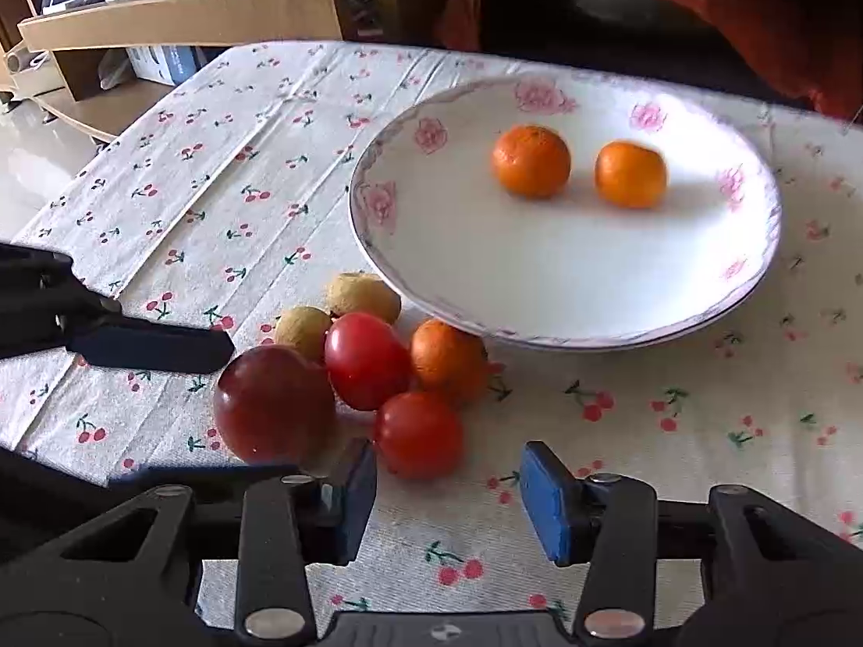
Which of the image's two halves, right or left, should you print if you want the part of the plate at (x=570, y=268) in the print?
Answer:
right
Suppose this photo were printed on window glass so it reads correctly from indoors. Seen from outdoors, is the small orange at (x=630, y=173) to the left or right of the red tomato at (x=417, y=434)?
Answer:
left
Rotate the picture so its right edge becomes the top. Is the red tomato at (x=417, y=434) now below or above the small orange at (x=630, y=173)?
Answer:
below
